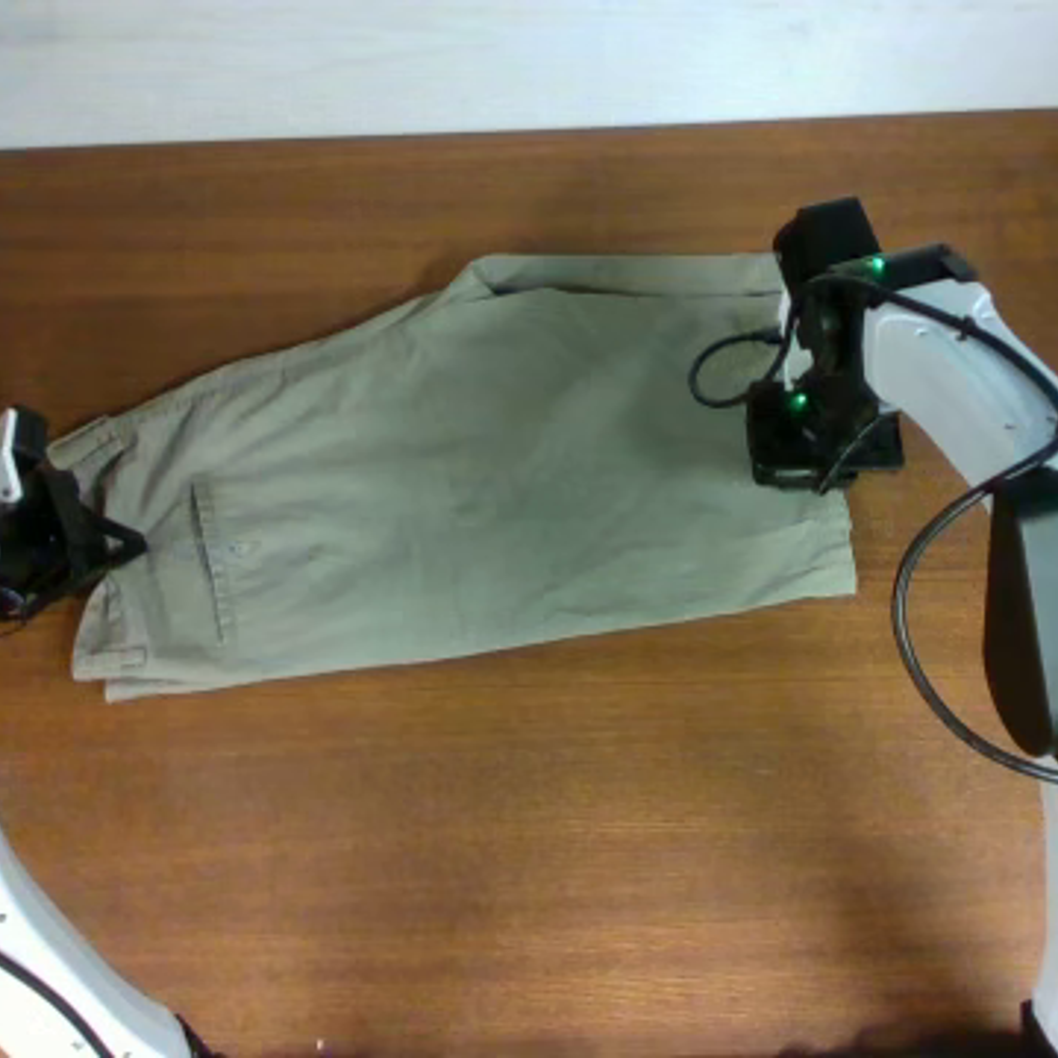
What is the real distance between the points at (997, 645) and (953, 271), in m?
0.223
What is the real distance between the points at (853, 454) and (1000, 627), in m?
0.304
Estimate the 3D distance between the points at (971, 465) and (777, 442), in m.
0.255
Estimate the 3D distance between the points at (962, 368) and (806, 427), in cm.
22.3
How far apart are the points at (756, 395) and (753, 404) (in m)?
0.007
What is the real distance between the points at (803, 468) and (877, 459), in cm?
5.2
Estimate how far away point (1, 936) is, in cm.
58.7
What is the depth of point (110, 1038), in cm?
63.5
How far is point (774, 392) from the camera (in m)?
0.901
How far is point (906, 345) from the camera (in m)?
0.680
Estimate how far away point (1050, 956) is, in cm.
68.1
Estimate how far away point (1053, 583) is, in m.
0.549
